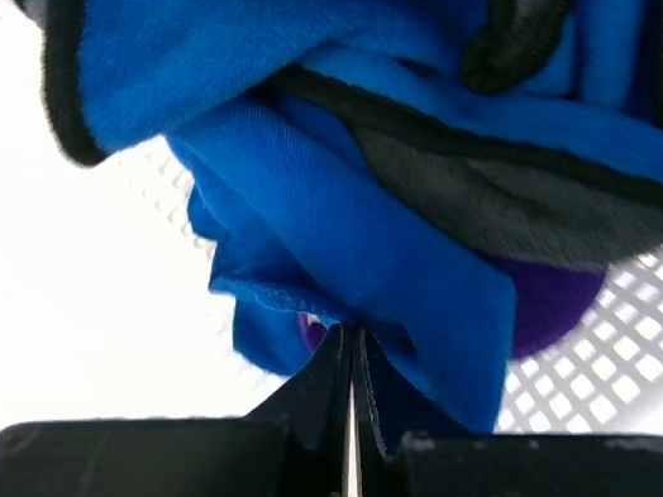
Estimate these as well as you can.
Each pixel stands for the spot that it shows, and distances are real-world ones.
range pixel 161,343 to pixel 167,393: 31 mm
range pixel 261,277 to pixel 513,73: 95 mm
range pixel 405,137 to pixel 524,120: 31 mm
